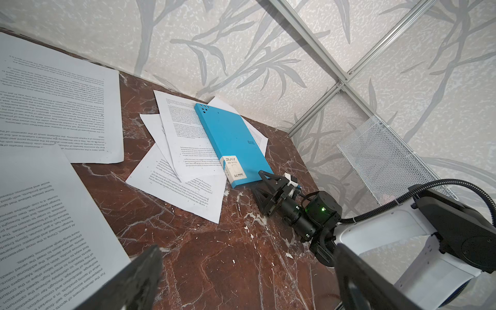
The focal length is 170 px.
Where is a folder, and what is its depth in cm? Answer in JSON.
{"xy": [240, 156], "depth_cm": 58.4}
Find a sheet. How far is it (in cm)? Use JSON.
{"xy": [61, 94], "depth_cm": 36.0}
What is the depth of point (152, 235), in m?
0.315
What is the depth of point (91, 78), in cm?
42.5
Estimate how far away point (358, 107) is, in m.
0.824
